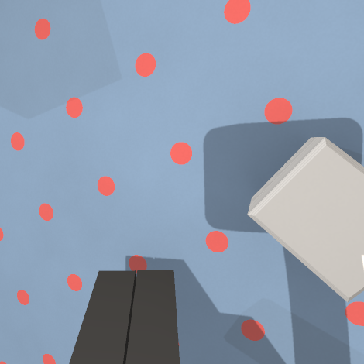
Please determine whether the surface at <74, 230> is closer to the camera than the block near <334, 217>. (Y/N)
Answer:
N
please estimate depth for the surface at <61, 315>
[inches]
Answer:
5.6 inches
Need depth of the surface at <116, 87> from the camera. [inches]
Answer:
4.6 inches
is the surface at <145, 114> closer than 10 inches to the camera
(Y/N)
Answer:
Y
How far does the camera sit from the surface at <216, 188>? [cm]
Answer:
11.2 centimetres
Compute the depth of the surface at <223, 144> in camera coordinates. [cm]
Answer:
10.9 centimetres
